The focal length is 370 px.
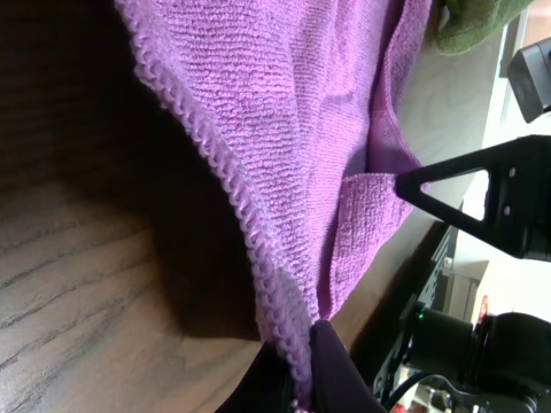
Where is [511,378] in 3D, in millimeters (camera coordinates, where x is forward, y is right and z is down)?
(311, 207, 151)

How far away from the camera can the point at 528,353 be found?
314 millimetres

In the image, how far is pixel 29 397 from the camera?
0.106 meters

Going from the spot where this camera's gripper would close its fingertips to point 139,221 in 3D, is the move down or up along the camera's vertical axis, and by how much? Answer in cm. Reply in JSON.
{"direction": "up", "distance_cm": 2.9}

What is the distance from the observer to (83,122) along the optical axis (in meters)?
0.101

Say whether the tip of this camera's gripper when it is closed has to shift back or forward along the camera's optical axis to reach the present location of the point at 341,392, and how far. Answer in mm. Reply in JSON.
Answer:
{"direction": "back", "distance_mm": 37}

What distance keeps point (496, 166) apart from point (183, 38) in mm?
174

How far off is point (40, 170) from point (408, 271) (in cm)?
42.6

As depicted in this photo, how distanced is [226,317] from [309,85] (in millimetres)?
113

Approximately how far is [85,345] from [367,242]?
16.1 centimetres

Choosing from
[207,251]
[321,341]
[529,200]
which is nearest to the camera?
[321,341]

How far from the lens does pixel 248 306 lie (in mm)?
183

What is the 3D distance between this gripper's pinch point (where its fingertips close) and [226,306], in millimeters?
80

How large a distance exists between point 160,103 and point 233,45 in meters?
0.031

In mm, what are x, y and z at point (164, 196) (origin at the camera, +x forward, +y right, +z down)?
(128, -37, -3)

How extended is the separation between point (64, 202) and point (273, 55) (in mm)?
85

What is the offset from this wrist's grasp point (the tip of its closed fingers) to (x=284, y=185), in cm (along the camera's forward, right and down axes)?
(4.7, -0.2, -4.2)

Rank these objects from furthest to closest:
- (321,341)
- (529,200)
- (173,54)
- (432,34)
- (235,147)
(432,34) > (529,200) > (235,147) > (173,54) > (321,341)

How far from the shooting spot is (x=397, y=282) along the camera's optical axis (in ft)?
1.401

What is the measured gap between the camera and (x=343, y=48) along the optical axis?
0.645 feet

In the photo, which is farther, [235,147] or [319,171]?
[319,171]

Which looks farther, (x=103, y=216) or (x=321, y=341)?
(x=103, y=216)

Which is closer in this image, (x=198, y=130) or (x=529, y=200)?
(x=198, y=130)

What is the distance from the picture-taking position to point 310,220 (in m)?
0.206

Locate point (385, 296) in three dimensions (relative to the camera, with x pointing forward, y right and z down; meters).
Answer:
(0.394, 0.118, 0.097)

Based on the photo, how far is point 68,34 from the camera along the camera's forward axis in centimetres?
9.4

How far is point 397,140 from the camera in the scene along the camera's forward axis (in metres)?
0.245
